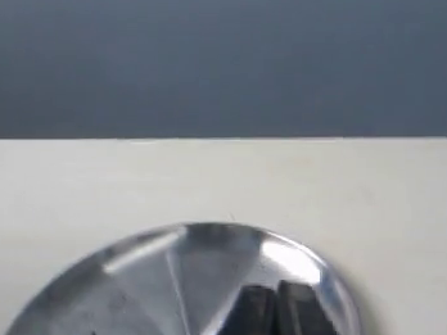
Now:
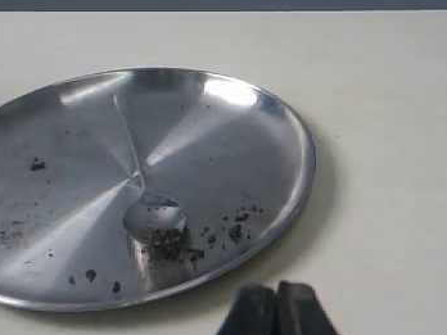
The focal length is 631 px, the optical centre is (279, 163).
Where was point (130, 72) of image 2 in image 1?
[182, 228]
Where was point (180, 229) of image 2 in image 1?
out of view
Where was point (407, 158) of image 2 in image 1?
out of view
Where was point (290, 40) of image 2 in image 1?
[335, 177]
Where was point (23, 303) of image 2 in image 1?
out of view
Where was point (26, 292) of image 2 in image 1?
out of view
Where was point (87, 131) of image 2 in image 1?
[141, 298]
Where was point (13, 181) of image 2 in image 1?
out of view
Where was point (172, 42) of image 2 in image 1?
[220, 179]
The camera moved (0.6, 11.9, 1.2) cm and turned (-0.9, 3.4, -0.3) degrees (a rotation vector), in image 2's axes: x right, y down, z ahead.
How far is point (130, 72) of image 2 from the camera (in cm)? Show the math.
In image 1: (182, 228)
Lens distortion: small
Corrected for the turn = (182, 228) rotated by (0.9, -3.4, 0.3) degrees = (143, 218)
Parallax in y = 218 - 72 = 146 px
Pixels from centre = 218 - 163 = 55 px
Depth = (focal length * move down - pixels from centre * move ahead) / parallax = (631 * 11.9 - 55 * 1.2) / 146 = (7508.9 - 66) / 146 = 7442.9 / 146 = 51.0 cm
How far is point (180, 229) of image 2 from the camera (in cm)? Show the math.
In image 1: out of view, so can't triangulate
Estimated depth ~ 37.7 cm
